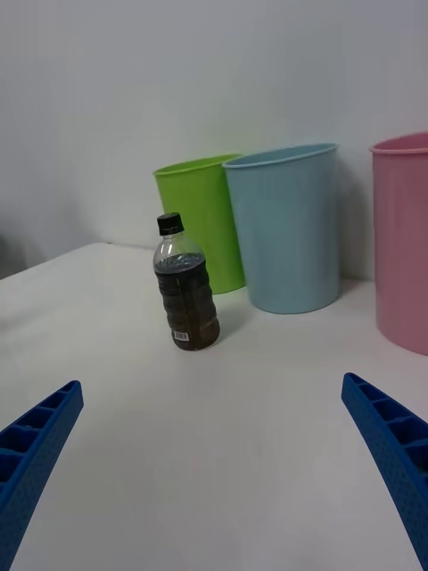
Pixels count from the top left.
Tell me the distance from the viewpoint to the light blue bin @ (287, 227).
around 46.3 cm

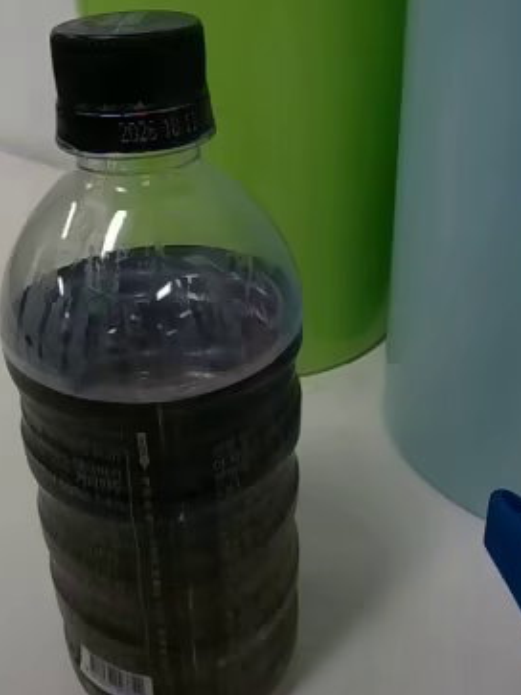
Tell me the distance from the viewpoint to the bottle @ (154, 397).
around 14.5 cm

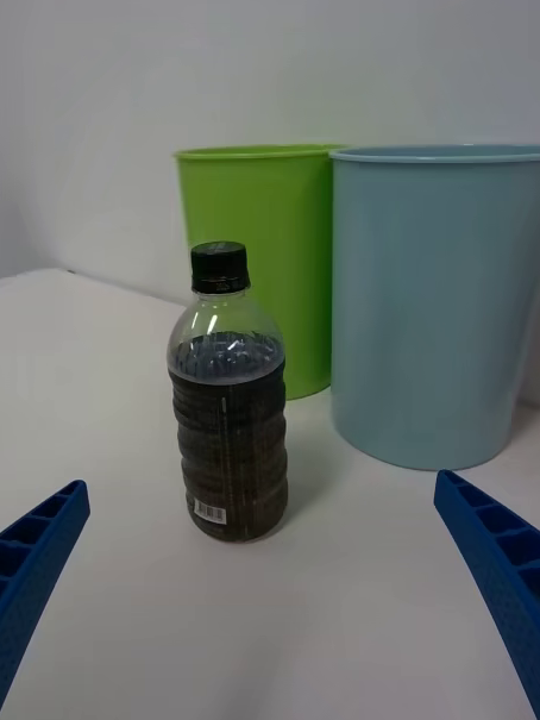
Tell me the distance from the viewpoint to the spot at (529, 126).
around 35.4 cm

